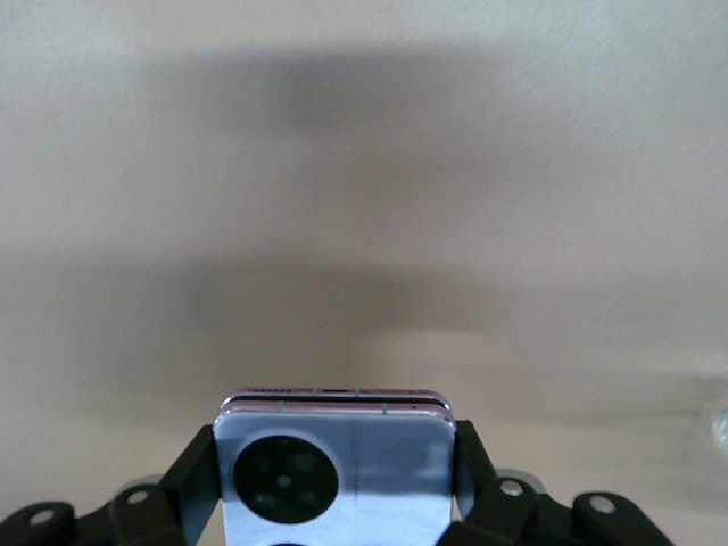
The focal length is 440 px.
Operator: Of pixel (658, 274) and pixel (101, 380), which is a longer way from the camera?
Robot: Pixel (101, 380) is deeper.
Operator: Please compare pixel (141, 462) and pixel (40, 32) and say which is nearer to the camera.
Robot: Going with pixel (40, 32).
Operator: Now determine: pixel (443, 511) or pixel (99, 321), which is farther from the camera?
Robot: Pixel (99, 321), by depth.
Operator: the camera and pixel (532, 378) more than 20 cm apart? Yes or no?
Robot: Yes.
